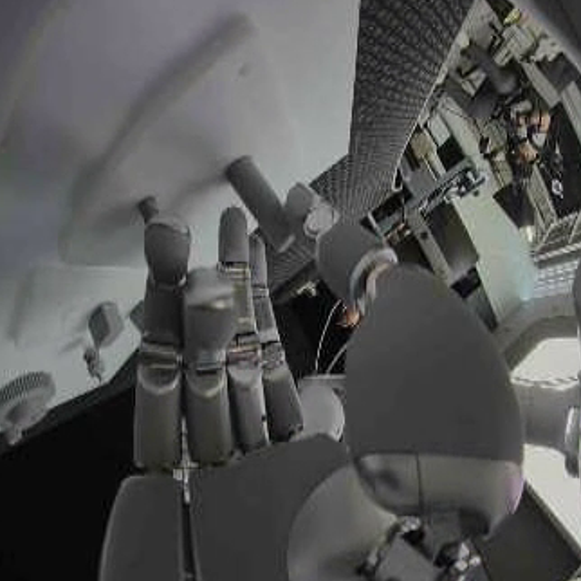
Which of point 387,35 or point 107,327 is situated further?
point 107,327

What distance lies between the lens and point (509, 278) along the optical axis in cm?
265.3

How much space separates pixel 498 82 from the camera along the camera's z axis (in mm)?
1314

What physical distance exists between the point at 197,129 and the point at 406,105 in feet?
0.709

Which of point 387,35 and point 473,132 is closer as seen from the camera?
point 387,35

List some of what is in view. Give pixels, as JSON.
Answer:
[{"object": "gear", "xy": [20, 399]}]

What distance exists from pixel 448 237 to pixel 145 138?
55.46 inches

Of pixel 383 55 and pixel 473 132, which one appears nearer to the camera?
pixel 383 55

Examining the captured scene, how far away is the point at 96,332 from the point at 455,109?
3336 millimetres

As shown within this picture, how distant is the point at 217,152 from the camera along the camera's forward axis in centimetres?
11.0

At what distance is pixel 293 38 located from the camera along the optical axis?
0.263 ft

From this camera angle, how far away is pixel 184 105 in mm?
77

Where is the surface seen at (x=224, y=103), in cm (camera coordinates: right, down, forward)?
(-2.8, -6.2, 8.8)

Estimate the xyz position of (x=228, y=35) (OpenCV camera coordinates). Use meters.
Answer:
(-0.023, -0.070, 0.064)

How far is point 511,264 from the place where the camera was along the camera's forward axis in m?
2.604

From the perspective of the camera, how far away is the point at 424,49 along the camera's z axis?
5.13 inches

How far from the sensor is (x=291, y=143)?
0.149m

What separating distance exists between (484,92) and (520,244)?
1.977 metres
